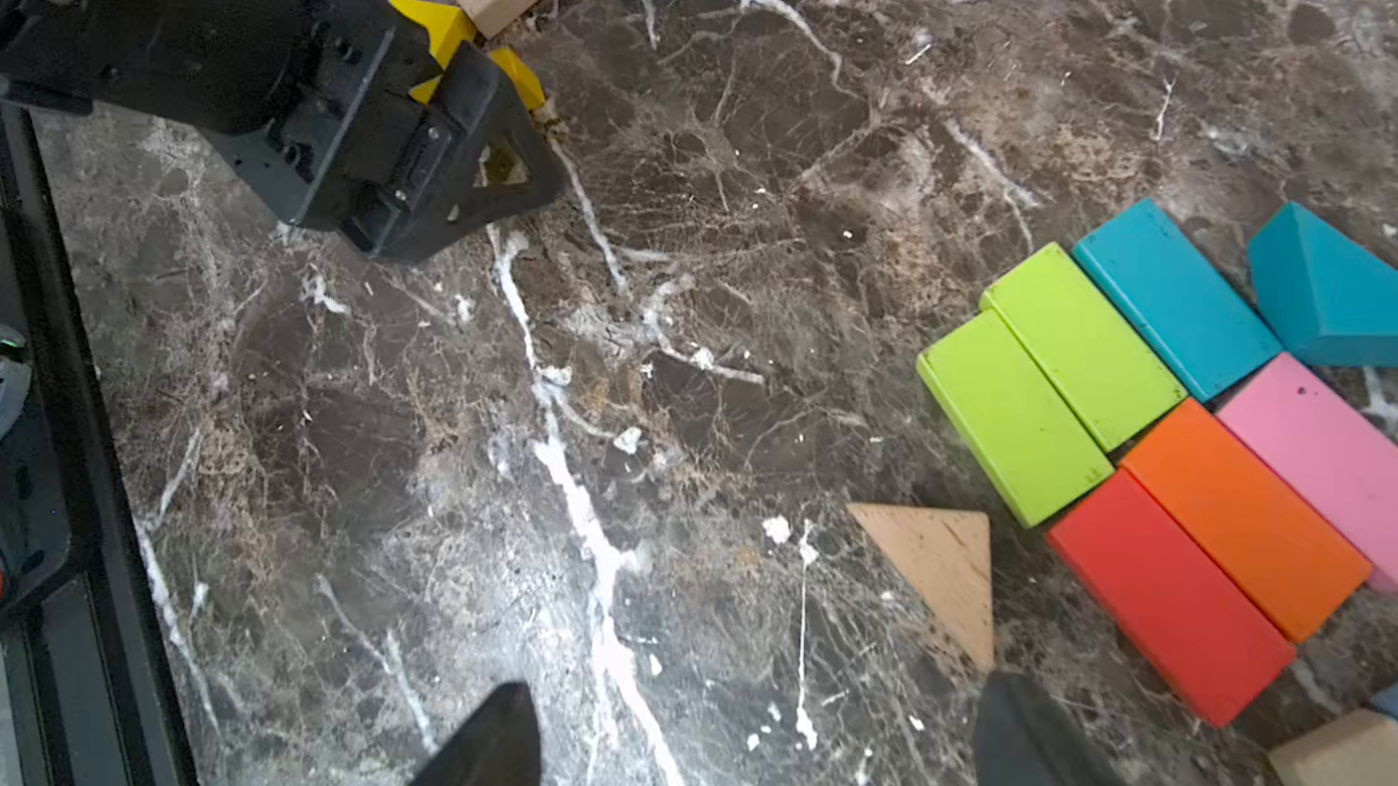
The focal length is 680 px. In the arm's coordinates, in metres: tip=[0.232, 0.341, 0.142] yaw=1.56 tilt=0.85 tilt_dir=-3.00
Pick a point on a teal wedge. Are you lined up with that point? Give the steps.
Teal wedge: pixel (1346, 299)
Spot straight below the gripper: (833, 655)
Gap right in the image ~ 0.150 m
Gap up in the image ~ 0.091 m
Image right, in the arm's axes = (cos(yaw), sin(yaw)) = (cos(1.56), sin(1.56)) = (0.011, 1.000)
Image up, in the arm's axes = (-sin(yaw), cos(yaw)) = (-1.000, 0.011)
Move = gap right * image right + gap up * image up = 0.150 * (0.011, 1.000) + 0.091 * (-1.000, 0.011) = (-0.089, 0.151) m
Goal = tip + move = (0.232, 0.341) + (-0.089, 0.151) = (0.143, 0.492) m
Length of the move = sqrt((-0.089)**2 + 0.151**2) = 0.175 m
Lined up (within 0.02 m)? 0.175 >= 0.02, so no
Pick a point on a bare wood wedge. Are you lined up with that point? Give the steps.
Bare wood wedge: pixel (938, 576)
Spot straight below the gripper: (833, 655)
Gap right in the image ~ 0.032 m
Gap up in the image ~ 0.021 m
Image right, in the arm's axes = (cos(yaw), sin(yaw)) = (cos(1.56), sin(1.56)) = (0.011, 1.000)
Image up, in the arm's axes = (-sin(yaw), cos(yaw)) = (-1.000, 0.011)
Move = gap right * image right + gap up * image up = 0.032 * (0.011, 1.000) + 0.021 * (-1.000, 0.011) = (-0.021, 0.032) m
Goal = tip + move = (0.232, 0.341) + (-0.021, 0.032) = (0.211, 0.373) m
Length of the move = sqrt((-0.021)**2 + 0.032**2) = 0.038 m
Lined up (within 0.02 m)? 0.038 >= 0.02, so no
